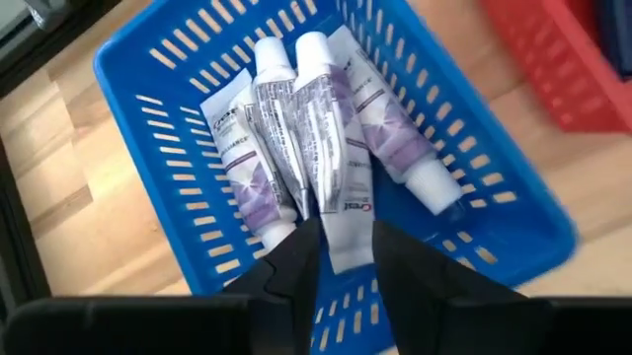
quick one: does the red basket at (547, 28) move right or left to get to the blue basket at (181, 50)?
left

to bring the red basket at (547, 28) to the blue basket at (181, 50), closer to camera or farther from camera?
farther

